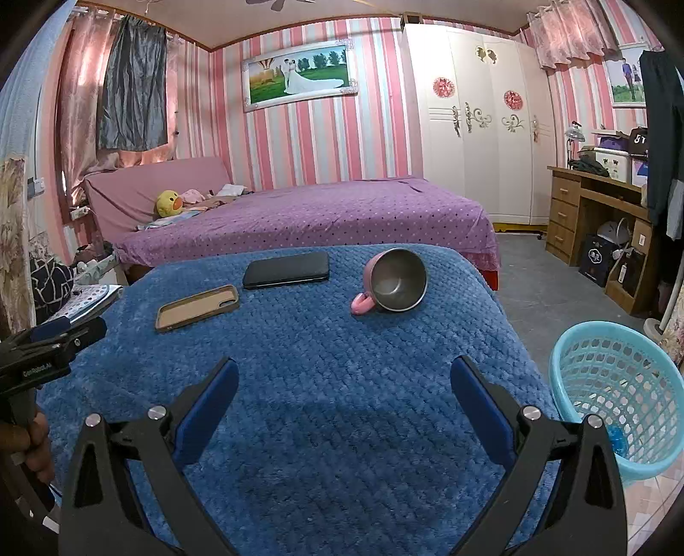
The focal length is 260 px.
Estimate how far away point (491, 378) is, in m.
0.208
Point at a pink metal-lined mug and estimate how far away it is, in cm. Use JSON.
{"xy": [395, 276], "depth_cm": 34.6}
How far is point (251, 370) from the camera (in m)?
0.257
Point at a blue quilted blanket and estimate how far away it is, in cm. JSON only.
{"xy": [345, 445], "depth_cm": 17.5}
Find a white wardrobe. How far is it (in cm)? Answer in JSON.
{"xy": [485, 114], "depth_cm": 182.6}
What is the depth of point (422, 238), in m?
1.014
